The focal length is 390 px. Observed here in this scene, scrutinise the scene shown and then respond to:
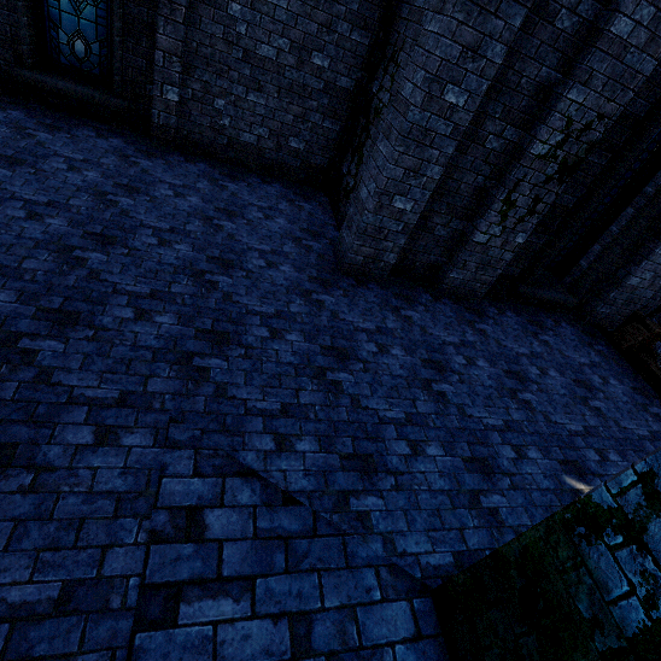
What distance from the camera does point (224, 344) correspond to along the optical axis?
442 centimetres

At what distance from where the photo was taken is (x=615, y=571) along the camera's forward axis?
195cm

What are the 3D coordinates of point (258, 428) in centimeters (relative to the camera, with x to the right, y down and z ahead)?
(-69, 95, 380)

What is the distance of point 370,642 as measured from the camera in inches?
113

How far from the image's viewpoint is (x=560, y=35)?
4.62m

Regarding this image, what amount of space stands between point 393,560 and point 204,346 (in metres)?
2.79

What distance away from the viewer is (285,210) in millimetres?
7353

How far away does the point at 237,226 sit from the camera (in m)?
6.34

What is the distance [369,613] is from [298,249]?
5026 millimetres

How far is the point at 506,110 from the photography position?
5161 mm

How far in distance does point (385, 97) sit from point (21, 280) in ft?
19.2

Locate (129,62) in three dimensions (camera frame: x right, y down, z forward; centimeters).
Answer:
(-355, -476, 676)

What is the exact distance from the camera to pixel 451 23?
13.6 feet

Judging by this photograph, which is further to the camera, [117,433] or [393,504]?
[393,504]

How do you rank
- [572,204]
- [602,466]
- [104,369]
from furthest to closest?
[572,204] → [602,466] → [104,369]

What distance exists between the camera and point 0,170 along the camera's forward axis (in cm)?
529

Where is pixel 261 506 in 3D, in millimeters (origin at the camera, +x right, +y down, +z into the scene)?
(-575, 1459, 3293)

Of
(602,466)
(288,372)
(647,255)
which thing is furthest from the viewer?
(647,255)

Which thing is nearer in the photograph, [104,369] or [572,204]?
[104,369]

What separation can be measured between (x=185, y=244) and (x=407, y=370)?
3.58 meters

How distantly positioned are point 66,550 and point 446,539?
3.03m

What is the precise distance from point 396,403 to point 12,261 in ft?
15.0
